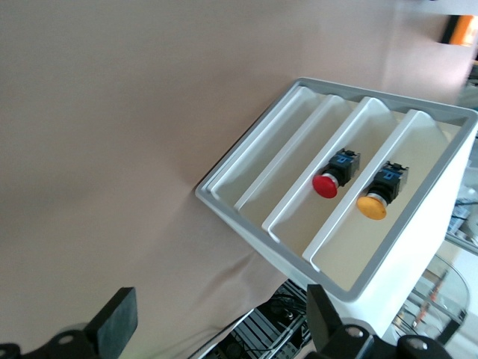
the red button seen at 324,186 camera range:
39.2 centimeters
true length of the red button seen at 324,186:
3.8 centimeters
